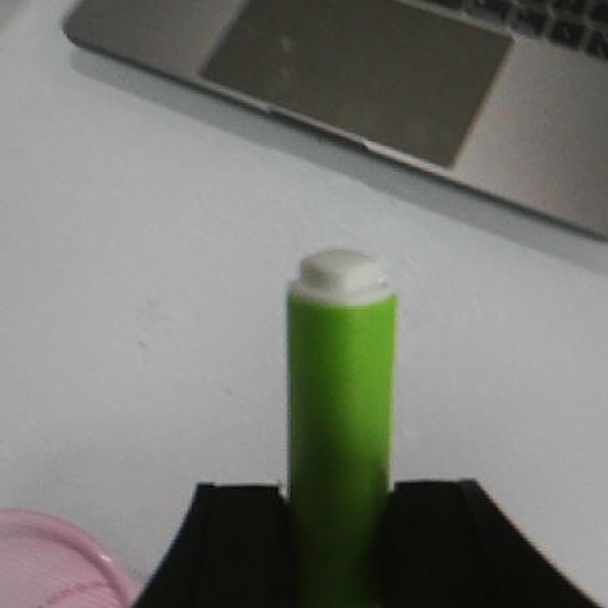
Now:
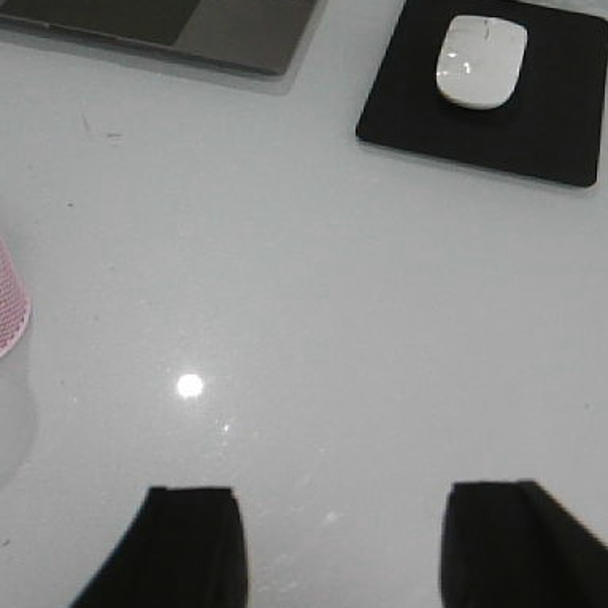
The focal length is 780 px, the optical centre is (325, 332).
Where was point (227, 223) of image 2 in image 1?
hidden
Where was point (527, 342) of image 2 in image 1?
out of view
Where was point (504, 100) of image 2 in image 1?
out of view
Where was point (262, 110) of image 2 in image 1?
[582, 308]
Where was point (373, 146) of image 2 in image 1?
out of view
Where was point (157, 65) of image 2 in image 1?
[423, 195]
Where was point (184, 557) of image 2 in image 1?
on the gripper
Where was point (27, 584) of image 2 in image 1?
out of view
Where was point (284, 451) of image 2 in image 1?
out of view
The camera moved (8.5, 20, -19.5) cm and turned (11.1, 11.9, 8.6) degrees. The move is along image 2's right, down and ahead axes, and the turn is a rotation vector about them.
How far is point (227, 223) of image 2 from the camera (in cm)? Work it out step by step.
Same point in image 1: hidden, so can't triangulate
Depth by eye ~ 47.8 cm
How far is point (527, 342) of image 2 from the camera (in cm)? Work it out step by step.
Same point in image 1: out of view, so can't triangulate
Depth by eye ~ 43.5 cm
